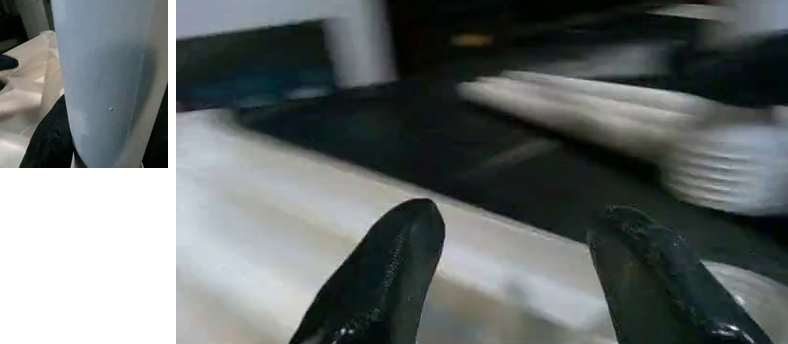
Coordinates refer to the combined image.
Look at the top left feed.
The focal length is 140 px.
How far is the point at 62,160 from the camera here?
2.75 inches

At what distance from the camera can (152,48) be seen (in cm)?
4.3

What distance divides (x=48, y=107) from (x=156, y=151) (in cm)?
21.6

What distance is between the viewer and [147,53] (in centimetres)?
4.3

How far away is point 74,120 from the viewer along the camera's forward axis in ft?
0.216

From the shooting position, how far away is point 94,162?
0.233ft

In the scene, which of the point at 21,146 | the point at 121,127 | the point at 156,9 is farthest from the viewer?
the point at 21,146

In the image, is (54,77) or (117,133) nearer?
(117,133)

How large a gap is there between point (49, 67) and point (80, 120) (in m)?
0.360

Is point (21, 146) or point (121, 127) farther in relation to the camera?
point (21, 146)

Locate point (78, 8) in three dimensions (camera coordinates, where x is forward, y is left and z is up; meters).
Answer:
(0.041, 0.002, 0.022)

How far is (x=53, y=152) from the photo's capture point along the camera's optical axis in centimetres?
6.3

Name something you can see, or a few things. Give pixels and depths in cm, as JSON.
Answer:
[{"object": "leg", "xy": [114, 70], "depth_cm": 4.6}]

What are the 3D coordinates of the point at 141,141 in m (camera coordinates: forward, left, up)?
(0.067, -0.029, -0.029)

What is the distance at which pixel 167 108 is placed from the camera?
0.811 ft

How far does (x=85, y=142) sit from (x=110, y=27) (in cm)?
5.2

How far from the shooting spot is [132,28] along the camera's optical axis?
39 mm

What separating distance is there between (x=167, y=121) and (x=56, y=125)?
0.056 meters
